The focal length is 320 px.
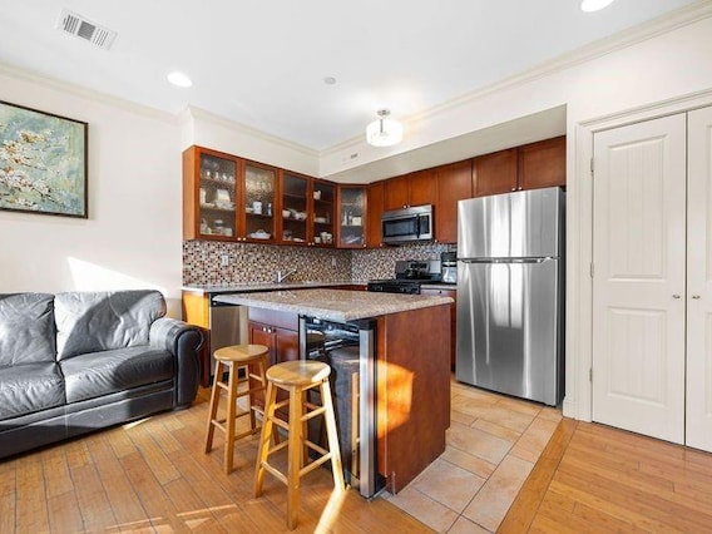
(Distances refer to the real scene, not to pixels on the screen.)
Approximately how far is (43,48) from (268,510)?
332 centimetres

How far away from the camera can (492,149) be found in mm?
3170

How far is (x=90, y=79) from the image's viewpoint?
2.78 m

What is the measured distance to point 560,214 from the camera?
2428 mm

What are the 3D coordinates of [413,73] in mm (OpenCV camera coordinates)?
(464, -1539, 2547)

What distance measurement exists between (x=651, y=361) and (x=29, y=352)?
420cm

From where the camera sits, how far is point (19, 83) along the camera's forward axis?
264cm

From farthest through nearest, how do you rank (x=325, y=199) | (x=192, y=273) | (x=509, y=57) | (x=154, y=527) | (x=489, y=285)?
1. (x=325, y=199)
2. (x=192, y=273)
3. (x=489, y=285)
4. (x=509, y=57)
5. (x=154, y=527)

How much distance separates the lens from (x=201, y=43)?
2.29m

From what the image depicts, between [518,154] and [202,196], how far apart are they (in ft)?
10.4

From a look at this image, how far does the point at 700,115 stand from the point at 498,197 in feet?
4.11

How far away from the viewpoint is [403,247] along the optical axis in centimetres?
438

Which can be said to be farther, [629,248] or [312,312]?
[629,248]

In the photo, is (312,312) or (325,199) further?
(325,199)

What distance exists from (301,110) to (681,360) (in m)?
3.57

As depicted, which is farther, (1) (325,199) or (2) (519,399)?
(1) (325,199)

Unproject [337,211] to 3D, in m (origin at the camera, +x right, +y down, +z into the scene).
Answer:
(-0.23, -0.78, 4.56)

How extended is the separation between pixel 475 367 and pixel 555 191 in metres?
1.63

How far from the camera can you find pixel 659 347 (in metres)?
1.98

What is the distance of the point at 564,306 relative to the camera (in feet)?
8.10

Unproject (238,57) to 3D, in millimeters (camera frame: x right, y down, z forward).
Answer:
(-852, -1549, 2431)

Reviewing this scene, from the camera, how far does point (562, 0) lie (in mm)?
1792

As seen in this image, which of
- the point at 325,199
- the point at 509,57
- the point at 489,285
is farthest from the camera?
the point at 325,199
